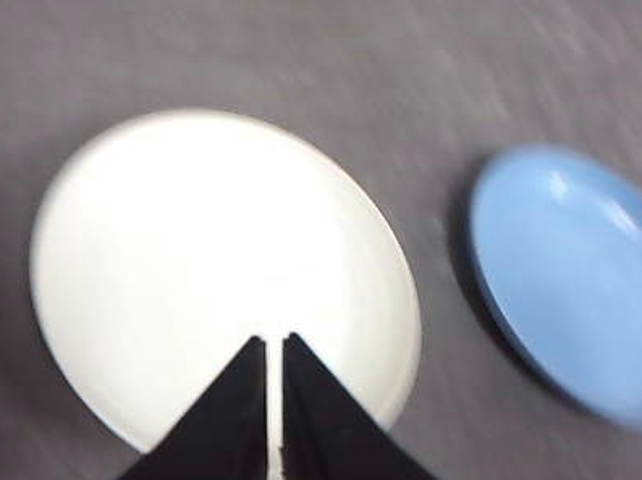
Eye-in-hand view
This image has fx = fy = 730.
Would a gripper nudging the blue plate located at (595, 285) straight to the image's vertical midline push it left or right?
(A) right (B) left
(B) left
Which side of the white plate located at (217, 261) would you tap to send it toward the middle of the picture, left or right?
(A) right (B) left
(B) left
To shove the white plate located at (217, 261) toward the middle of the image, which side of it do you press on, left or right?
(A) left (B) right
(A) left
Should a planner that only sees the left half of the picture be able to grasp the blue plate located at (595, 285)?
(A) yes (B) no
(B) no
